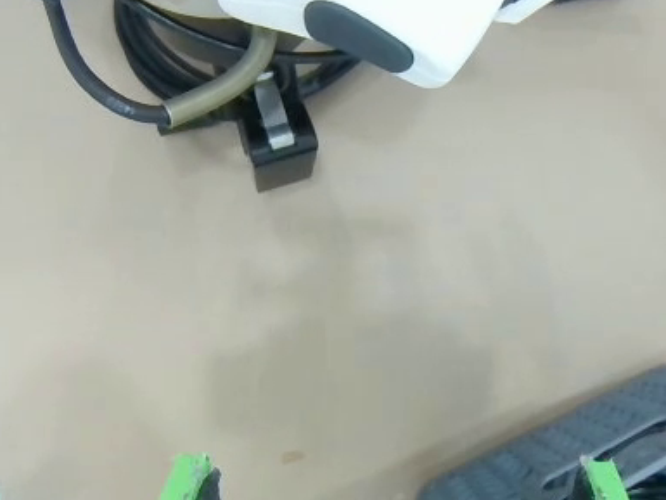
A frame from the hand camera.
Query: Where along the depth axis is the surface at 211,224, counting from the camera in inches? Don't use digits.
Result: fourteen inches
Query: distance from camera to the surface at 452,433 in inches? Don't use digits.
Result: fourteen inches
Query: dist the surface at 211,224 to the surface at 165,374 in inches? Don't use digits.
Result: four inches
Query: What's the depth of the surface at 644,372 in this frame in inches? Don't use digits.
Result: fourteen inches
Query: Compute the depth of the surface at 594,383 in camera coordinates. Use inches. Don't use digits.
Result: fourteen inches
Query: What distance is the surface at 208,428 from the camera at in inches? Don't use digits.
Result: fourteen inches
